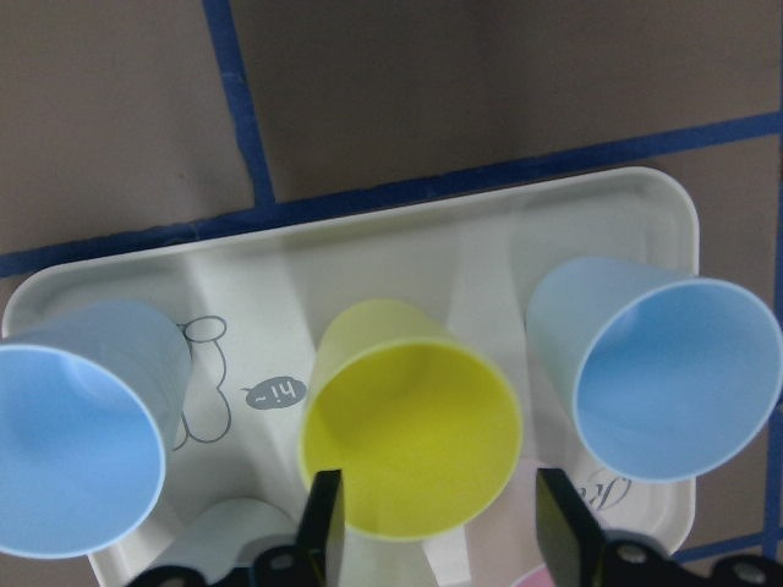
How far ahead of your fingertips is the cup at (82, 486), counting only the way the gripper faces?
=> 4.3 cm
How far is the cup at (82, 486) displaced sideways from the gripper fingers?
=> 12.6 cm to the left
